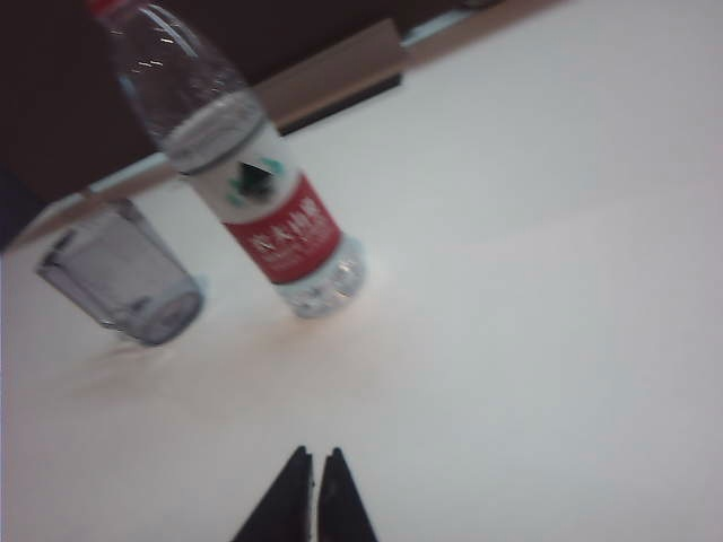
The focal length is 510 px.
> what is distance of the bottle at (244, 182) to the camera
Depth: 29.2 cm.
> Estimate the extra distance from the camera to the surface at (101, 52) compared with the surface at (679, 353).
About 55.6 cm.
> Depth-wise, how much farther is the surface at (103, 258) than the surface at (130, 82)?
Roughly 11.5 cm farther from the camera.
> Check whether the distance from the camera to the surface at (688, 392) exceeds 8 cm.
Yes
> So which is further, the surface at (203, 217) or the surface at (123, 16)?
It's the surface at (203, 217).
